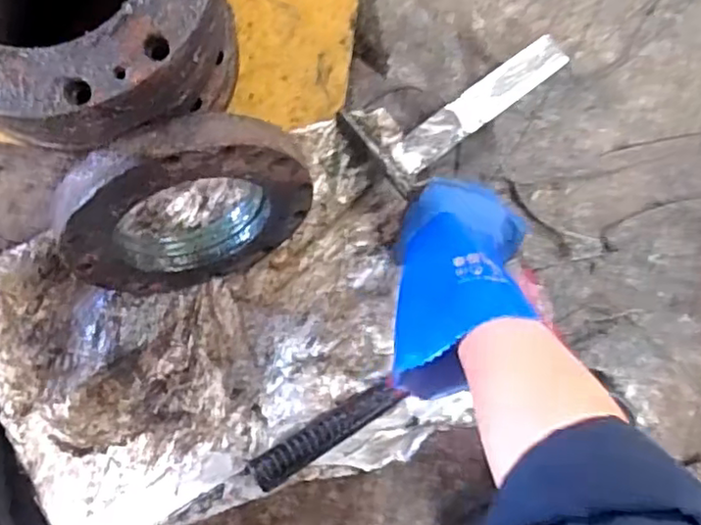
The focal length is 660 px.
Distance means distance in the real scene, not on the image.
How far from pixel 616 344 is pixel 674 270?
3.82 inches

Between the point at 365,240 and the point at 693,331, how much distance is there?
34.6 centimetres

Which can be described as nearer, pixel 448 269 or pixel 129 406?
pixel 448 269

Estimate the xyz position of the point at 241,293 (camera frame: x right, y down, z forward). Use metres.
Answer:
(-0.103, 0.029, 0.615)

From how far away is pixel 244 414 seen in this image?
0.615 metres

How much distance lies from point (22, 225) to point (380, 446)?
0.394 meters

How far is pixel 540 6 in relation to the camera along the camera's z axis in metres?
0.656

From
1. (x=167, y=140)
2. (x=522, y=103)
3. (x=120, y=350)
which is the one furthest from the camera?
(x=522, y=103)

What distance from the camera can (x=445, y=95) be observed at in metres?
0.638

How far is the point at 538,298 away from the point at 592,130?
186 millimetres

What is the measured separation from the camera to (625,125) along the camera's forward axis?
674 mm

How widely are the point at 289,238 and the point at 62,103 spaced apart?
11.20 inches

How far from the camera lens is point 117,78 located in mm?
351

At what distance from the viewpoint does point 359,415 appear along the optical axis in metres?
0.602

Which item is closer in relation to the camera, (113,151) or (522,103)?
(113,151)

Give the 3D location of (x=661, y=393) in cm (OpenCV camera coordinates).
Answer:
(31.7, 13.4, 67.6)

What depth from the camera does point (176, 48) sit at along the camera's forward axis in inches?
14.02

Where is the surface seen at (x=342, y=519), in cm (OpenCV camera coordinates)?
(-0.8, 25.3, 64.4)

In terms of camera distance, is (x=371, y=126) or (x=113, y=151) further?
(x=371, y=126)

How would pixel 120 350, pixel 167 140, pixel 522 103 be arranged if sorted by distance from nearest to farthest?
pixel 167 140
pixel 120 350
pixel 522 103

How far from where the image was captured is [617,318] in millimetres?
668

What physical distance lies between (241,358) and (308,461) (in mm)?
113

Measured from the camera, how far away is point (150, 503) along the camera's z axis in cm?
58.4
